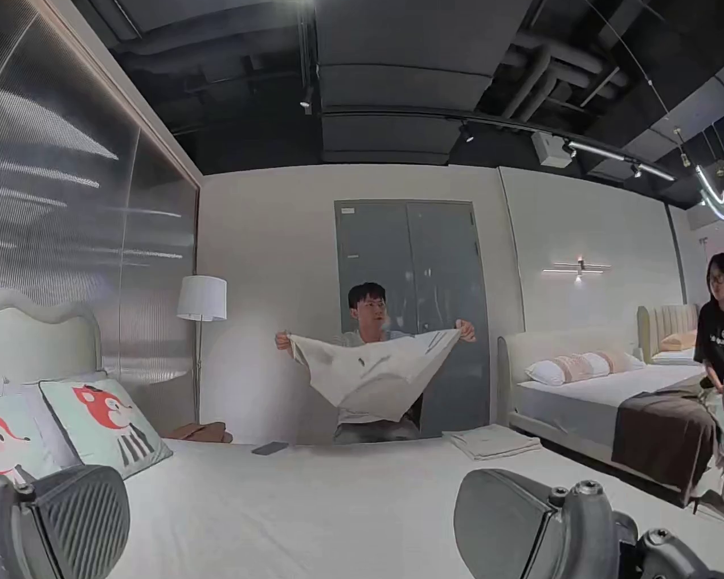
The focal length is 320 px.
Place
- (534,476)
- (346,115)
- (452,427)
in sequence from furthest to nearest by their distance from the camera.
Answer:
(452,427) > (346,115) > (534,476)

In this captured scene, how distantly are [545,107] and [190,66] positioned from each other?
426.8 cm

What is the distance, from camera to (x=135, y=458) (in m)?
0.77

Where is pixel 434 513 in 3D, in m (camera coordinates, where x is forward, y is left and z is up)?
(0.656, -0.203, -0.530)

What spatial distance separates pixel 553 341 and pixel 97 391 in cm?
354.5

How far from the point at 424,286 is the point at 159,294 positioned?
2.32 m

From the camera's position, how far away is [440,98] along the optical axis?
2.34m

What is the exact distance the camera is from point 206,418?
256.3cm

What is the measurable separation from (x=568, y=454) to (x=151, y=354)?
3100 millimetres

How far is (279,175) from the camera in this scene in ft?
10.28

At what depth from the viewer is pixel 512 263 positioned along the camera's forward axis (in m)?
3.25

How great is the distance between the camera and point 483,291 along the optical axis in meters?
3.15

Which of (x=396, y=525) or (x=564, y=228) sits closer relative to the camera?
(x=396, y=525)

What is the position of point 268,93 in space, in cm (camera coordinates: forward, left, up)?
(309.3, 92.3, 221.1)

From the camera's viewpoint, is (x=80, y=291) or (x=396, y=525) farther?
(x=80, y=291)

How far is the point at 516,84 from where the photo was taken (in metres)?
2.95

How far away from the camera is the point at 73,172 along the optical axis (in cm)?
113.8

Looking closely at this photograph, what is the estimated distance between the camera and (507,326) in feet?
10.25

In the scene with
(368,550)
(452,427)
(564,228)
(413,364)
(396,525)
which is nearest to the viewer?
(368,550)

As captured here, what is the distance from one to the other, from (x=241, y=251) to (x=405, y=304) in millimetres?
1631

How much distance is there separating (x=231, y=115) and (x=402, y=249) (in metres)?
2.47

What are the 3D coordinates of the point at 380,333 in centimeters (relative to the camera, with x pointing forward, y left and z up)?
(171.0, -9.9, -23.0)

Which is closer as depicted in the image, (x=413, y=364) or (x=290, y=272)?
(x=413, y=364)
